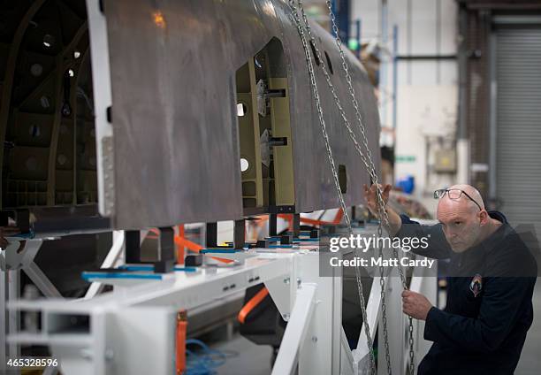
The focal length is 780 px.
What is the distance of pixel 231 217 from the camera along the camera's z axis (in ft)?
12.0

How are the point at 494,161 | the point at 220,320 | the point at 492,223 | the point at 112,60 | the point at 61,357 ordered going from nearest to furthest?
the point at 61,357 < the point at 112,60 < the point at 492,223 < the point at 220,320 < the point at 494,161

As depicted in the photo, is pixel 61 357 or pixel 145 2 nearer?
pixel 61 357

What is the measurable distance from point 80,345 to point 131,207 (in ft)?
2.24

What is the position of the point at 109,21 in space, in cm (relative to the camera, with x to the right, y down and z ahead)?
(-59, -60, 283)

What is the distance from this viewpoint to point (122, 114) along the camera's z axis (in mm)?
2814

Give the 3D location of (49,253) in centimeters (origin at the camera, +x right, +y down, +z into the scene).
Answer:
(-227, 67, 799)

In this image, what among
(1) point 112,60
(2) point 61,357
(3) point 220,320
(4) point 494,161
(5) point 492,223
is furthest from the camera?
(4) point 494,161

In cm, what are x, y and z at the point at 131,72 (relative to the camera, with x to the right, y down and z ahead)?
(-52, -43, 289)

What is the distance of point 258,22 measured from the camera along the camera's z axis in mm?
4289

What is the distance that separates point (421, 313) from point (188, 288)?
7.04 feet

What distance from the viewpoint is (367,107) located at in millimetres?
7516

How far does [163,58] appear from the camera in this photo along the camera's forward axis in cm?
308

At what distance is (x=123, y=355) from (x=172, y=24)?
1.42 meters

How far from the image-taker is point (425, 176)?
20062 mm

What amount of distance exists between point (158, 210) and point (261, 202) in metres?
1.59

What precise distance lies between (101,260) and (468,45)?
1431cm

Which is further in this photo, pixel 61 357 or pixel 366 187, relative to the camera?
pixel 366 187

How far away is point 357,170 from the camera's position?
6.61m

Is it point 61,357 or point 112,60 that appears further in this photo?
point 112,60

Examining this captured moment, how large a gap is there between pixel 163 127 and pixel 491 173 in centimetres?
1826

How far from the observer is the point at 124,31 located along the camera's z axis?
2.89 m

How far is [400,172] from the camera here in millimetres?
20219
